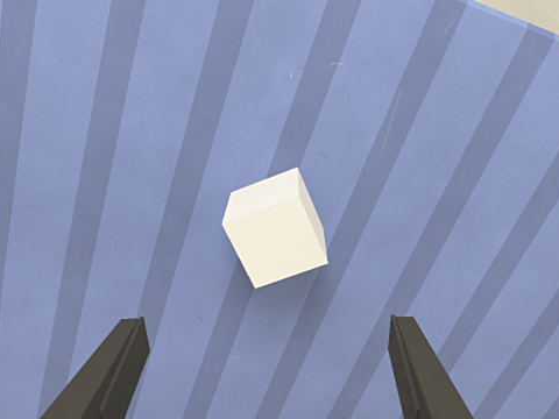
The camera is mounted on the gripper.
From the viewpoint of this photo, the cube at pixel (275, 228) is 6.2 in away.
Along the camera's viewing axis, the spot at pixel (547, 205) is 7.1 in out.
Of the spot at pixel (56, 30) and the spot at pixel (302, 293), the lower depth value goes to the spot at pixel (56, 30).
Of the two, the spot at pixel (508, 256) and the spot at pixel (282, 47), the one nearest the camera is the spot at pixel (282, 47).
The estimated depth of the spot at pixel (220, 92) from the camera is 6.5 in.
